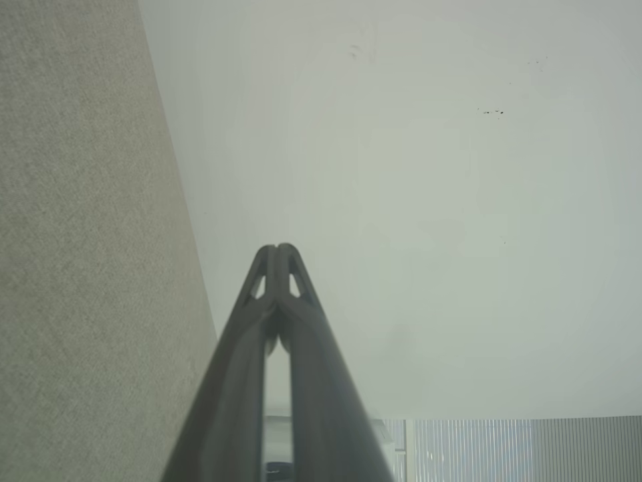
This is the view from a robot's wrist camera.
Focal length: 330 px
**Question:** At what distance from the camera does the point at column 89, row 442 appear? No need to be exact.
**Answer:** The depth is 19 cm.

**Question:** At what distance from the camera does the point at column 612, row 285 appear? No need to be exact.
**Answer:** The depth is 80 cm.

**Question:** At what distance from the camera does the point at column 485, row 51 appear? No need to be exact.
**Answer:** The depth is 51 cm.

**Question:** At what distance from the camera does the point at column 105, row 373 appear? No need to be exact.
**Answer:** The depth is 21 cm.

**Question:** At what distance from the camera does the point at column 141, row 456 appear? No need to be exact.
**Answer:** The depth is 25 cm.

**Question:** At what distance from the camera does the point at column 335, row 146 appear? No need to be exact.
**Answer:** The depth is 59 cm.

